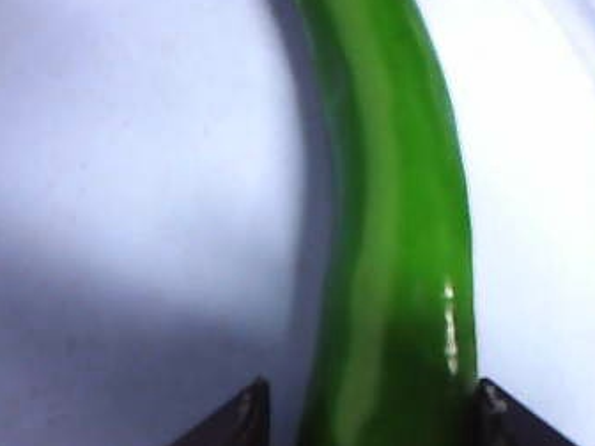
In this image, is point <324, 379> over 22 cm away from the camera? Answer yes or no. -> no
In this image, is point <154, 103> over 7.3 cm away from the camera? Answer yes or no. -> yes
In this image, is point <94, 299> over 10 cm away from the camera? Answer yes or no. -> yes
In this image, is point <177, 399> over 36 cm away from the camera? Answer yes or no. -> no
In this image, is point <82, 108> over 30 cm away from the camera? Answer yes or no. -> no
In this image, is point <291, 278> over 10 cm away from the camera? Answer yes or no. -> yes
